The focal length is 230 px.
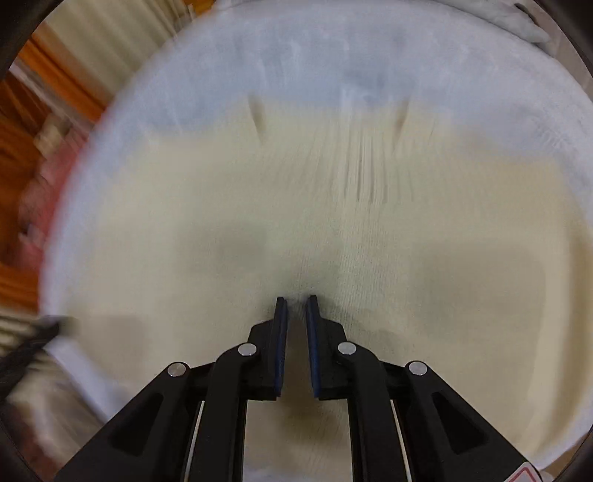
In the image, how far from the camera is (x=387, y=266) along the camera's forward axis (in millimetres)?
147

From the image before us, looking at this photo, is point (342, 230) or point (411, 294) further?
point (342, 230)

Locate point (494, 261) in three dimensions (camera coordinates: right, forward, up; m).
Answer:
(0.158, 0.134, -0.010)

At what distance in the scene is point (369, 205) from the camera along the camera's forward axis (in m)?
0.164

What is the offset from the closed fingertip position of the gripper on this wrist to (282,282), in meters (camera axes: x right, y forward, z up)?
(-0.012, 0.029, 0.014)

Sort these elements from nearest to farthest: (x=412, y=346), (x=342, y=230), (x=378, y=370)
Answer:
1. (x=378, y=370)
2. (x=412, y=346)
3. (x=342, y=230)

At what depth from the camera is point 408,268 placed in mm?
143

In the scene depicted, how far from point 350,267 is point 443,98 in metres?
0.258

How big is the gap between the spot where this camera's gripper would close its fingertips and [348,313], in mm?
34

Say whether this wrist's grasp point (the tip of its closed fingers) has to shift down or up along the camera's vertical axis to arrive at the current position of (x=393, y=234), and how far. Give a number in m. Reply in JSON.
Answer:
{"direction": "up", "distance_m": 0.047}

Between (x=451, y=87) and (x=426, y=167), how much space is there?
0.192m

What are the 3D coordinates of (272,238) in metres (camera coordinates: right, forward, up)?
(-0.020, 0.173, 0.008)

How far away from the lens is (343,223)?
0.164 metres

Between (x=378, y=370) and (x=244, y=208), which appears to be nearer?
(x=378, y=370)

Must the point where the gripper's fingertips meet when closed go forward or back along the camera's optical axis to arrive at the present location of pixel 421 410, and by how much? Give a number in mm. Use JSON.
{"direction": "back", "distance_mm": 81}

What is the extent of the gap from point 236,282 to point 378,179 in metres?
0.137

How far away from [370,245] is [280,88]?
270 millimetres

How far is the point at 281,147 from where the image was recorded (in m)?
0.208

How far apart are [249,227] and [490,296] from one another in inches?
7.89

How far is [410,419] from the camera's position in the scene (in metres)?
0.052

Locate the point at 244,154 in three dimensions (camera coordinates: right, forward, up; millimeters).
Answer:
(-55, 217, 97)

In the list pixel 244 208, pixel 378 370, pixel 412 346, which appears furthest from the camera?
pixel 244 208

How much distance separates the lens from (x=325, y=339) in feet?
0.300

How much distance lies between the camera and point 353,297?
145mm

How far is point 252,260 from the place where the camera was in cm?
17.0

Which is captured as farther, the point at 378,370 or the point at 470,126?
the point at 470,126

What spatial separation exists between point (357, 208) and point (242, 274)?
0.099 metres
